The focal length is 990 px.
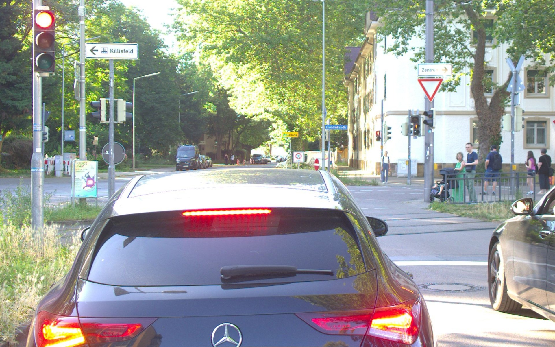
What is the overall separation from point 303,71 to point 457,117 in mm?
19372

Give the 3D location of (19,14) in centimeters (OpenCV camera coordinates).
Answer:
(-1603, -962, 6190)

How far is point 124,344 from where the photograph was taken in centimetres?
368

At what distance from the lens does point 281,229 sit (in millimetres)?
4018

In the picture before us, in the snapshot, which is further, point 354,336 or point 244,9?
point 244,9

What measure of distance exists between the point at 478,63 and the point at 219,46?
2044cm

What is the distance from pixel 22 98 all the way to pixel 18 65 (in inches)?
90.5

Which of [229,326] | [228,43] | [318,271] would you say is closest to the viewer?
[229,326]

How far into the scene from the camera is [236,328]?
140 inches

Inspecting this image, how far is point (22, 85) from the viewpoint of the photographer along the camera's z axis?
207 feet

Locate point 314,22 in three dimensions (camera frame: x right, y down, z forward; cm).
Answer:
(260, -972, 6553)

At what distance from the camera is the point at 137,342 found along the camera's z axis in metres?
3.65

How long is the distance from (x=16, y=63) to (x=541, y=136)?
31523mm

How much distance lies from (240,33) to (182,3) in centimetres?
466

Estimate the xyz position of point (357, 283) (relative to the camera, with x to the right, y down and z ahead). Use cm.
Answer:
(32, 43, 383)

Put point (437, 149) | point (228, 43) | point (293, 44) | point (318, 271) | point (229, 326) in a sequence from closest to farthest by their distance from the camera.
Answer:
1. point (229, 326)
2. point (318, 271)
3. point (437, 149)
4. point (293, 44)
5. point (228, 43)

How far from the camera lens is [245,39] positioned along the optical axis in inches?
2441

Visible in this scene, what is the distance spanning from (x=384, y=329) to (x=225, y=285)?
0.61 m

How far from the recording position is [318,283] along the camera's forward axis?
151 inches

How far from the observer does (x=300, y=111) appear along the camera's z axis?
6273cm

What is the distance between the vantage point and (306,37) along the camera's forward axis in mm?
62566

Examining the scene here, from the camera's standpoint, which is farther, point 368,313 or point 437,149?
point 437,149

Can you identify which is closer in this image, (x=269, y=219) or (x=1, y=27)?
(x=269, y=219)
